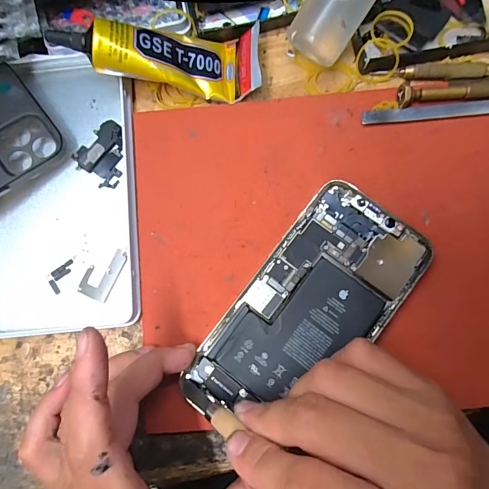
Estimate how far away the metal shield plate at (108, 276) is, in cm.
22.8
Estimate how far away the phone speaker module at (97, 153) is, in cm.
23.6
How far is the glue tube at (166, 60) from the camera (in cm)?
21.9
